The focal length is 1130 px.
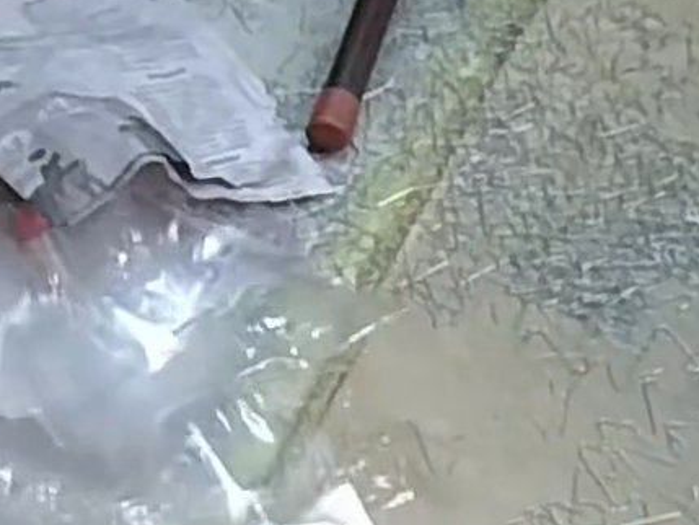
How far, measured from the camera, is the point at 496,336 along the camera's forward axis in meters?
0.563

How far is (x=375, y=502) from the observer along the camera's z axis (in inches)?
19.28

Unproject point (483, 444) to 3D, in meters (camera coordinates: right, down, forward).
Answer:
(0.061, 0.083, 0.517)

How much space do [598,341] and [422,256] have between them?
0.341ft

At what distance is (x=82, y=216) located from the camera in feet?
1.721

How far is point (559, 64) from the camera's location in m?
0.740

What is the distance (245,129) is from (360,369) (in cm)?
16.9

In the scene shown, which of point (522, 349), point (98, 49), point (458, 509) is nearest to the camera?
point (458, 509)

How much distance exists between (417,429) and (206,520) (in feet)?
0.354

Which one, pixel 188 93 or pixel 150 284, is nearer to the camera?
pixel 150 284

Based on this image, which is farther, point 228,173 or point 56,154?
point 228,173

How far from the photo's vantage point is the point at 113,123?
0.549 metres

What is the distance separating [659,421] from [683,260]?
113 millimetres

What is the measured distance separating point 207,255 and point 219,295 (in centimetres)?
2.6

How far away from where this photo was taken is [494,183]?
65.1 cm

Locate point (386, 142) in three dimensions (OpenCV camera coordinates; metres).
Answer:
(0.022, -0.072, 0.674)

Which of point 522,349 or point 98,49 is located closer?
point 522,349

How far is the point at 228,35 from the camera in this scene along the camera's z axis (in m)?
0.748

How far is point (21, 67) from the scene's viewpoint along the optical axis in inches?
23.78

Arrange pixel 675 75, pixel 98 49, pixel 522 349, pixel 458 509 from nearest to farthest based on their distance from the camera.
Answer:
pixel 458 509
pixel 522 349
pixel 98 49
pixel 675 75

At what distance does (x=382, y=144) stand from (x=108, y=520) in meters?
0.295

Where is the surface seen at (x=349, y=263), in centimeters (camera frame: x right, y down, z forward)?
(0.0, 0.0, 59.7)

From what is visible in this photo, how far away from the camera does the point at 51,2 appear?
0.710 meters
